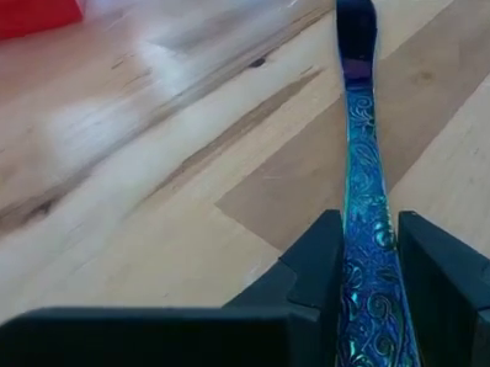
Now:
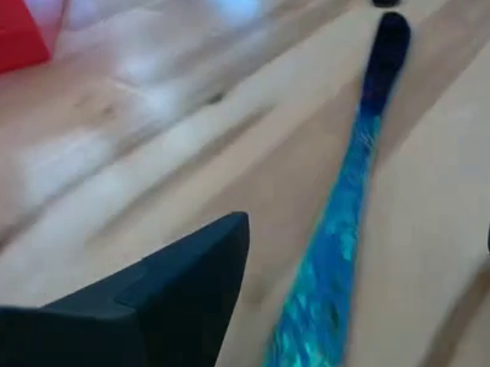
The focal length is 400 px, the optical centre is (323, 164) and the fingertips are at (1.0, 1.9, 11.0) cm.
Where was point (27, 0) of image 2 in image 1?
out of view
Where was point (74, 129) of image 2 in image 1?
[111, 91]
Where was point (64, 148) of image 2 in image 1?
[102, 110]
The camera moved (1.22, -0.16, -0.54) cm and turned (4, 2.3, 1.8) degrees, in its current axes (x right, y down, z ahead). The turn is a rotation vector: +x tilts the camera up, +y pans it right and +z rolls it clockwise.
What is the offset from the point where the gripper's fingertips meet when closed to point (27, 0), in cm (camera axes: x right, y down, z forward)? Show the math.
Same point in image 1: out of view, so can't triangulate
Depth by eye ~ 23.6 cm
Right of the camera ~ -17.7 cm
Down from the camera ~ -9.8 cm
Offset = (right, down, depth) - fingertips = (-17.7, -9.8, 23.6) - (1.0, 1.9, 11.0) = (-18.7, -11.7, 12.6) cm
Would the fingertips close on that exact spot? no
